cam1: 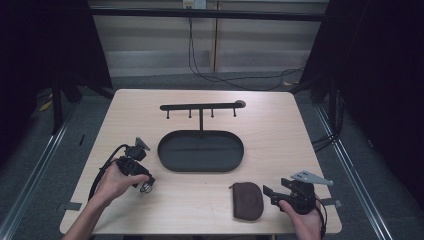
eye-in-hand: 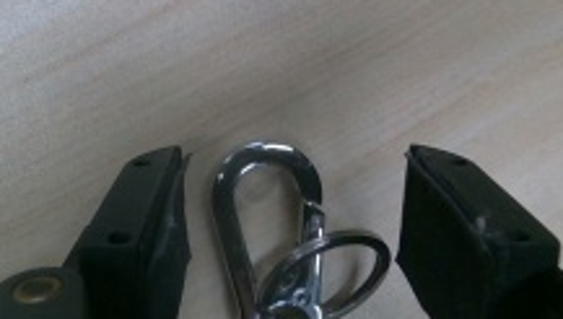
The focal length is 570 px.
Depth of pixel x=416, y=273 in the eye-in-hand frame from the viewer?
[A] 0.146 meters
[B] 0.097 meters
[B] 0.097 meters

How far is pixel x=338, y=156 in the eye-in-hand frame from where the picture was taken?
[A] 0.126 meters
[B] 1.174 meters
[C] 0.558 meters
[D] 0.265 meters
[A] 0.126 meters

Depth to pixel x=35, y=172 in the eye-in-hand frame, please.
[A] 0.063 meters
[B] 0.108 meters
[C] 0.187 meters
[B] 0.108 meters

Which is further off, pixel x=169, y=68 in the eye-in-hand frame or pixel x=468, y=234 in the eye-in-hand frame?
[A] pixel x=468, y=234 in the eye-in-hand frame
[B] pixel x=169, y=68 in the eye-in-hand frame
[B] pixel x=169, y=68 in the eye-in-hand frame

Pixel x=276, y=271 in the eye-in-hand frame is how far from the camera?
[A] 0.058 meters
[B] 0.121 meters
[B] 0.121 meters

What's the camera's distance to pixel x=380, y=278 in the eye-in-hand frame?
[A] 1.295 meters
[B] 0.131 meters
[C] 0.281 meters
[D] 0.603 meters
[B] 0.131 meters

